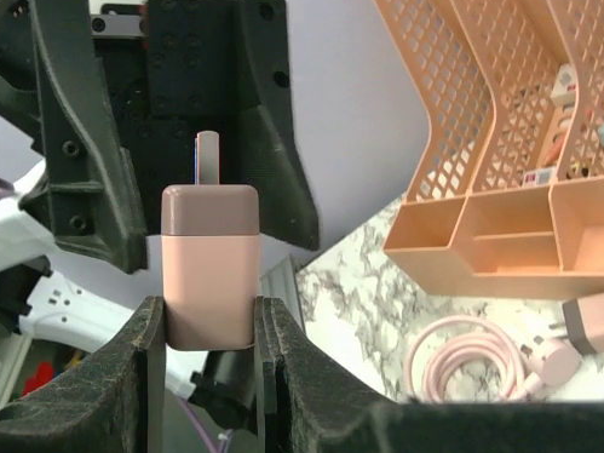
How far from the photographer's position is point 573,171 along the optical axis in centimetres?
49.5

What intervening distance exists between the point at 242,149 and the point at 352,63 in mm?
506

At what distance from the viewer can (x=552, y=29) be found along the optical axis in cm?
63.2

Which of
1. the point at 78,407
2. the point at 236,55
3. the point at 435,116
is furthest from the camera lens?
the point at 435,116

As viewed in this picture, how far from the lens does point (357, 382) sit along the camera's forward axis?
86 mm

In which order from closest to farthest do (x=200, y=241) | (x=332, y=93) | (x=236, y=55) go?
(x=200, y=241)
(x=236, y=55)
(x=332, y=93)

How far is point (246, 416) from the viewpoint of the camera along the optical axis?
546 millimetres

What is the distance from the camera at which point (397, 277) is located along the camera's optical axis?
0.66 m

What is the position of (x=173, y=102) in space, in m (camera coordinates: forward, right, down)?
(0.222, -0.056, -0.053)

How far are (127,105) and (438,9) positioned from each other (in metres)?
0.52

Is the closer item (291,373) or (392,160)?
(291,373)

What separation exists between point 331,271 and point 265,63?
56.6 centimetres

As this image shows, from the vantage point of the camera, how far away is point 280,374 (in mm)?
90

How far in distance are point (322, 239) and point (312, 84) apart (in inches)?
9.71

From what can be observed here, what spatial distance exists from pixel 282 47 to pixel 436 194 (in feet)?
1.54

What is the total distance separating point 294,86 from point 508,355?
41.6 cm

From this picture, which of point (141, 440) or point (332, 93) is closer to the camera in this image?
point (141, 440)

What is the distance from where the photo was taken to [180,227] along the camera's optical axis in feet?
0.43

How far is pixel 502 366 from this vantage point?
477 mm

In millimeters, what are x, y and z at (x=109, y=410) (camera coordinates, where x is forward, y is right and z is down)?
(68, -26, 25)

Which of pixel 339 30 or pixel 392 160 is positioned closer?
pixel 339 30

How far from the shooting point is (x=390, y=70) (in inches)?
27.67

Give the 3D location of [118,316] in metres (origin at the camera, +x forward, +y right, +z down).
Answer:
(0.526, -0.192, 0.094)
